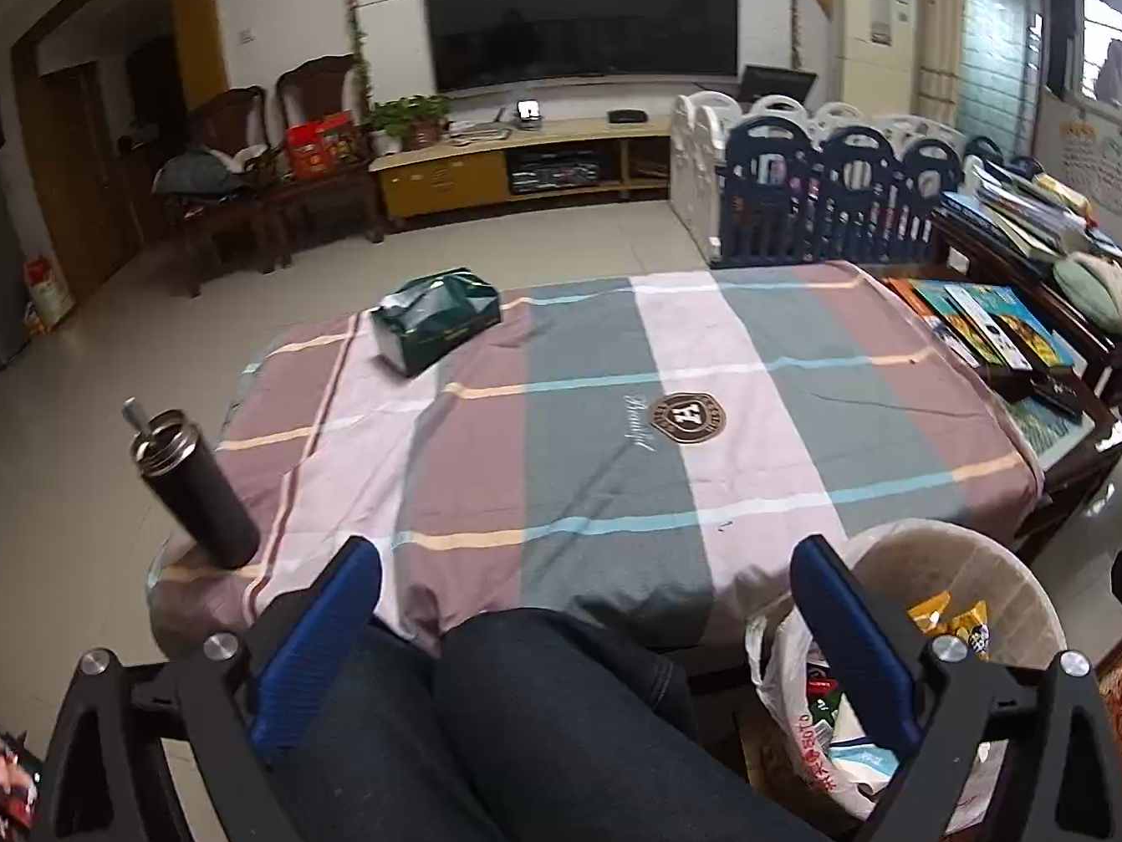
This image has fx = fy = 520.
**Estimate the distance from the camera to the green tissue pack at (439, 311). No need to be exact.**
63 cm

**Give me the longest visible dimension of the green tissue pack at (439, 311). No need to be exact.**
17 cm

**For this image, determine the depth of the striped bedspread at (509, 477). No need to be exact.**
49 cm

